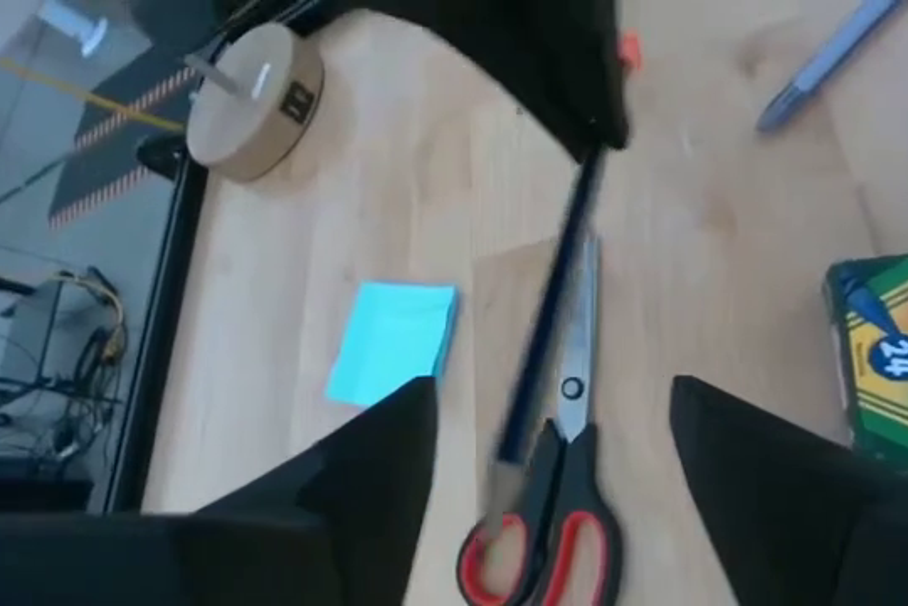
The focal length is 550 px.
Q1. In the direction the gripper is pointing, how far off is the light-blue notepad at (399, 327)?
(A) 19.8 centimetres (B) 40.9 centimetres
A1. (A) 19.8 centimetres

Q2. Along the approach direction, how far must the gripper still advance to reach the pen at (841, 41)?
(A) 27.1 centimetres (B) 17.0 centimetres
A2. (B) 17.0 centimetres

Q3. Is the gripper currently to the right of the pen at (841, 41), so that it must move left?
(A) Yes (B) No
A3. (B) No

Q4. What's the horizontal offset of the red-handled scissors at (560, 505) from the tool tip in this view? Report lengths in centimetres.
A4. Right: 1.3 centimetres

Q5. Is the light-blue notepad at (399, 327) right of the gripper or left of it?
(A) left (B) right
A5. (A) left

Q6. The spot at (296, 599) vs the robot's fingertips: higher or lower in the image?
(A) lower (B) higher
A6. (A) lower

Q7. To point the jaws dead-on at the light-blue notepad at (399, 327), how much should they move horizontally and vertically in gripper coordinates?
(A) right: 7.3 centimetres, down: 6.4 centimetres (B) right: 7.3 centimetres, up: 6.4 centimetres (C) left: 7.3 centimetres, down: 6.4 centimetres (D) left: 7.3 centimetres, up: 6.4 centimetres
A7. (C) left: 7.3 centimetres, down: 6.4 centimetres

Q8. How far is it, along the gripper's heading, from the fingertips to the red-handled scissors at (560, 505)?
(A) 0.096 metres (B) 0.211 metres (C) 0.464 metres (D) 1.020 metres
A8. (A) 0.096 metres

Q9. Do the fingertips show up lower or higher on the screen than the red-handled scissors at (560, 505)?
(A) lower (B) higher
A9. (B) higher

